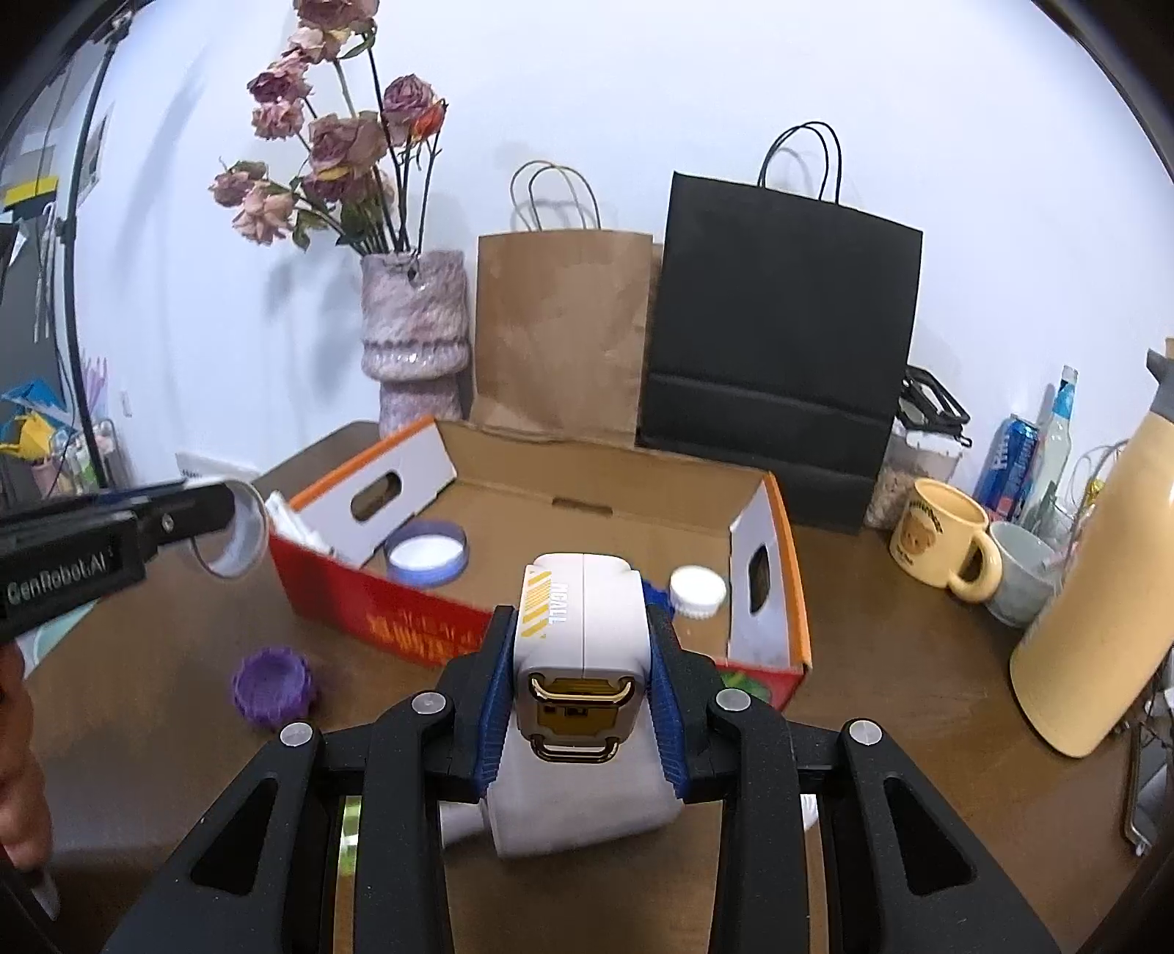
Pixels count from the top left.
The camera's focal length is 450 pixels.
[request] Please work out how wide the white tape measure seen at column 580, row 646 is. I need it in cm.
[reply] About 3.1 centimeters.
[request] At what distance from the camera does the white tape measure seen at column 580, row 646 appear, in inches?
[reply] About 3.9 inches.
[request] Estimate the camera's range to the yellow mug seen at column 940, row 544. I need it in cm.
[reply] About 31.8 centimeters.
